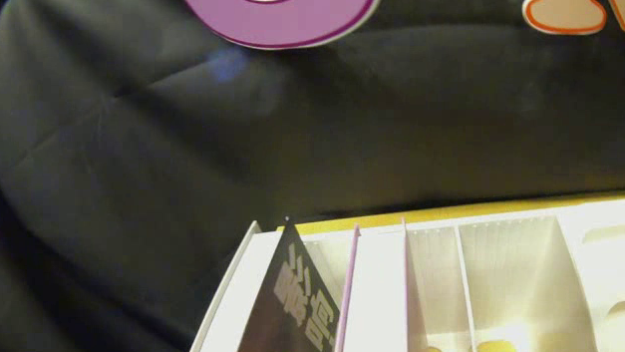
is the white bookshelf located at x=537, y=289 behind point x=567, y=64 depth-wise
No
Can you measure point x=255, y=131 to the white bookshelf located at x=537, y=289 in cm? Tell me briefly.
About 39.5cm, straight-line.
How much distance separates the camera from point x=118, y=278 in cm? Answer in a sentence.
The camera is 45.1cm from point x=118, y=278.
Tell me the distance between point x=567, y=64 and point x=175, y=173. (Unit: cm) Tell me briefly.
Estimated: 55.3cm.
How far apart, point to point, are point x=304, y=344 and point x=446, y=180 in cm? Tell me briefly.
Best guess: 34.7cm.
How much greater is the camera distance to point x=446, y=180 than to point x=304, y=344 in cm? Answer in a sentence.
That's about 26.2cm.
